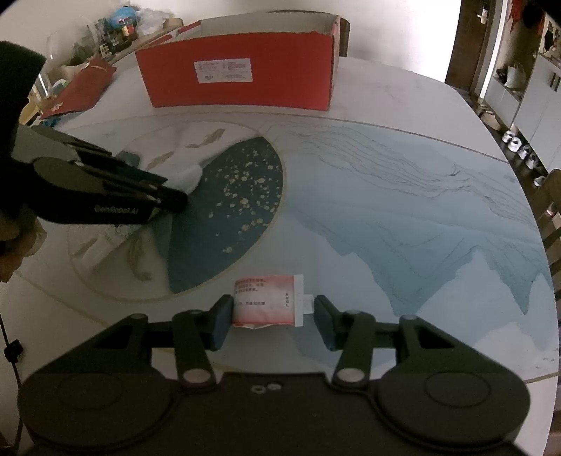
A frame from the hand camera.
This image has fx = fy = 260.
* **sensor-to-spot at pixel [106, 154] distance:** 181 mm
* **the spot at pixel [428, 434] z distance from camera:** 33 mm
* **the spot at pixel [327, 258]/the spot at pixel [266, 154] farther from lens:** the spot at pixel [266, 154]
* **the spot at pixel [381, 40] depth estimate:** 836 mm
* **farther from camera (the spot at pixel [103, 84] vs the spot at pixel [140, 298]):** the spot at pixel [103, 84]
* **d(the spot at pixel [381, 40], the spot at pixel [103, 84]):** 1098 mm
